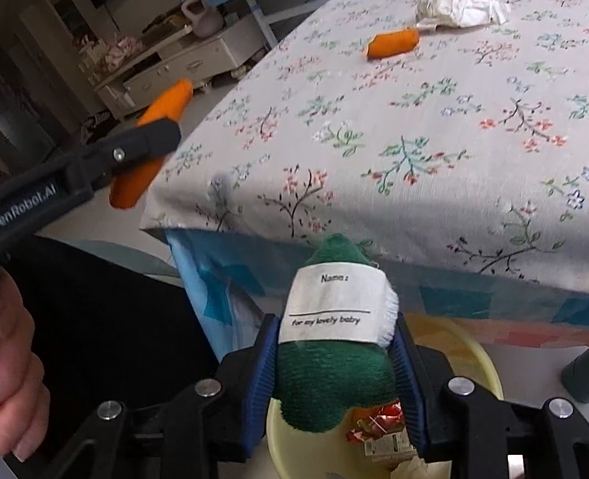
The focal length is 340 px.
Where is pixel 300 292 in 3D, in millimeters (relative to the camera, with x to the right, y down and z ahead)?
(2, 18, 113)

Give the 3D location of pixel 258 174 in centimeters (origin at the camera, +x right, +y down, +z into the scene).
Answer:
(-2.4, -4.3, 22.0)

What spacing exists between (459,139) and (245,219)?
0.15 meters

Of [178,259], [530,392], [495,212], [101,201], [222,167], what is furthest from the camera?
[101,201]

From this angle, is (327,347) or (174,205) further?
(174,205)

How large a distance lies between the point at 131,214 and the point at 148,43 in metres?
1.30

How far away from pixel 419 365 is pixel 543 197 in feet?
0.34

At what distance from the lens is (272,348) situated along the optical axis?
3.92 inches

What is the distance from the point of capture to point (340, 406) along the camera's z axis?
3.73 inches

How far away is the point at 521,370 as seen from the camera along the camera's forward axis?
15.63 inches

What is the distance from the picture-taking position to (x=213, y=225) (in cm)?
27.0

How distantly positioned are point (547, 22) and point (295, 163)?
0.993 ft

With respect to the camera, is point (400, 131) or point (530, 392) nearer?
point (400, 131)

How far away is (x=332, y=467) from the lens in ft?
1.10

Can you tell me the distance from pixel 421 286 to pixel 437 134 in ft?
0.36

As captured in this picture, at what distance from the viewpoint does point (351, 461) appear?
1.240ft

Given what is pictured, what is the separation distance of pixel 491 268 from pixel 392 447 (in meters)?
0.34

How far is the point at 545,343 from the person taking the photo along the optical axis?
26.9cm

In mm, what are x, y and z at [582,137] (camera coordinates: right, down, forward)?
(152, -56, 125)

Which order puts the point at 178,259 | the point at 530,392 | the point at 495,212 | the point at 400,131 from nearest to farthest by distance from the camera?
the point at 495,212 → the point at 400,131 → the point at 178,259 → the point at 530,392

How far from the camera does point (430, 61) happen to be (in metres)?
0.24

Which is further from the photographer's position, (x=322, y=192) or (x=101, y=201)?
(x=101, y=201)

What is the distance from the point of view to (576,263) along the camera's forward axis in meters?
0.12
